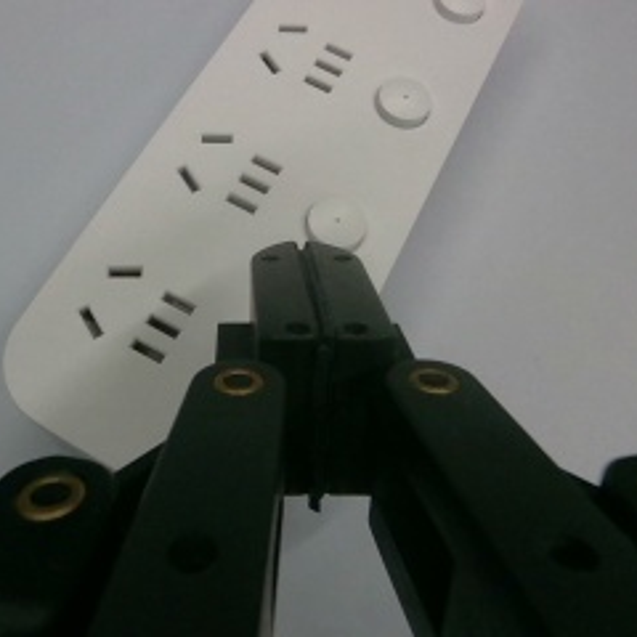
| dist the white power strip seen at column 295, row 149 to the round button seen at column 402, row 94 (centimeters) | 3 |
